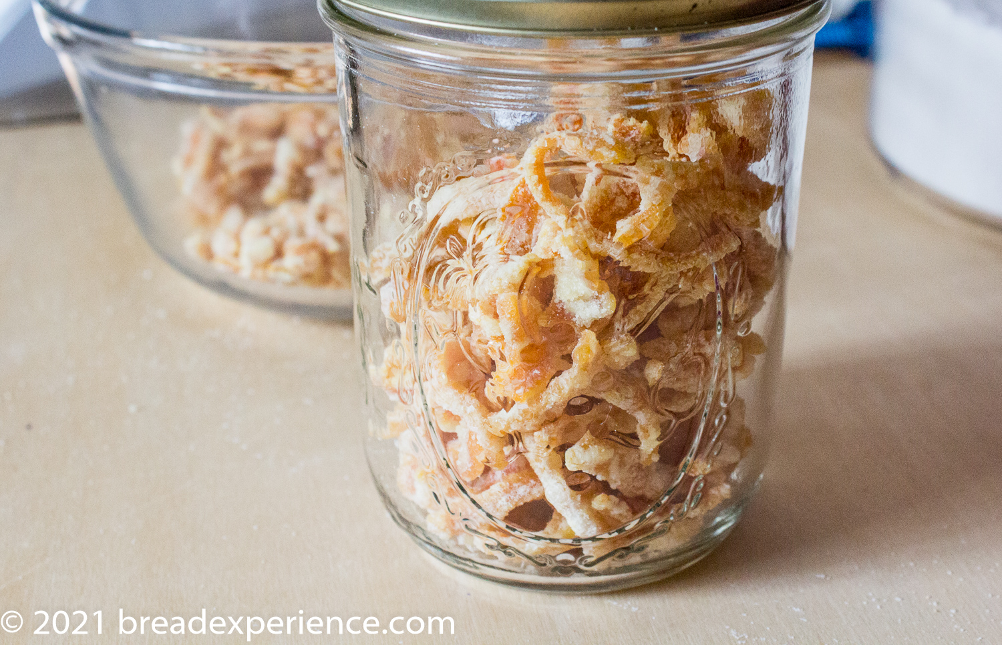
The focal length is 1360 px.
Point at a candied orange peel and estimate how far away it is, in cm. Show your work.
Location: (582, 325)
Endpoints: (450, 538), (755, 92)
Span in the image = sqrt((755 - 450)**2 + (538 - 92)**2) = 540 px
True span ~ 9.8 cm
Distance from the camera = focal length * true span / span in the image = 1360 * 9.8 / 540 = 24.7 cm
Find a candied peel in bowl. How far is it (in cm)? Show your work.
Location: (268, 192)
Endpoints: (222, 109), (320, 286)
Span in the image = sqrt((320 - 222)**2 + (286 - 109)**2) = 202 px
True span ~ 5.3 cm
Distance from the camera = focal length * true span / span in the image = 1360 * 5.3 / 202 = 35.7 cm
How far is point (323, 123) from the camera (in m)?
0.352
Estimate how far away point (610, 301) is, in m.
0.238
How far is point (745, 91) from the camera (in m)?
0.247
